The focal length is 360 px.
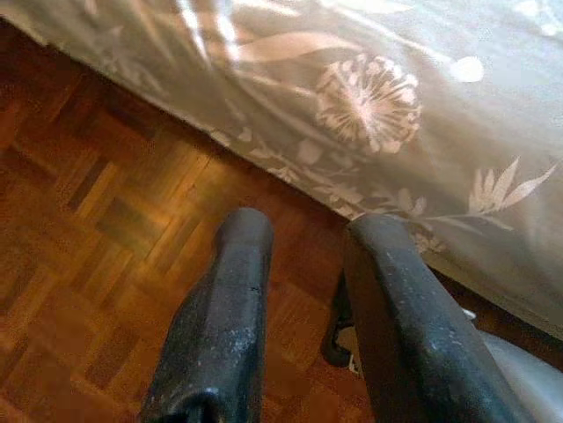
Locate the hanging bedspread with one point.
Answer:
(422, 106)

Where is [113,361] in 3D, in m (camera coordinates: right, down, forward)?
(-0.340, 0.301, 0.709)

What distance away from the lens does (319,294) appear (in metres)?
0.690

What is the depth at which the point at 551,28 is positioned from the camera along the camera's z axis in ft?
0.803

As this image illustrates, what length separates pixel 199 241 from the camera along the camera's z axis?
27.66 inches

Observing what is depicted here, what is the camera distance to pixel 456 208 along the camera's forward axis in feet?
0.936

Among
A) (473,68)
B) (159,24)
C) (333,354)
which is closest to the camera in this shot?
(473,68)

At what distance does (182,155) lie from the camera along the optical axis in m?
0.706

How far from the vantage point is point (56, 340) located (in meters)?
0.713

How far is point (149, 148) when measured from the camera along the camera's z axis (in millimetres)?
711

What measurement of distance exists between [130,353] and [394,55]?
2.350ft

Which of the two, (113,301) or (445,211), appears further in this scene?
(113,301)

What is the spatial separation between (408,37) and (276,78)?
10.2cm

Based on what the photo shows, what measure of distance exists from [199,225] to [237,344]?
665 millimetres

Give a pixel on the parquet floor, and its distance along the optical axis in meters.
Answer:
(97, 220), 0.715 meters

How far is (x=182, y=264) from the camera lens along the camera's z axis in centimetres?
70.4

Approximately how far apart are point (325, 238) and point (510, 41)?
48.4 cm

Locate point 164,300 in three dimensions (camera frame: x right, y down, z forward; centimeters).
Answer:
(-23.6, 17.6, 70.6)

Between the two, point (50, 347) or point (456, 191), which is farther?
point (50, 347)
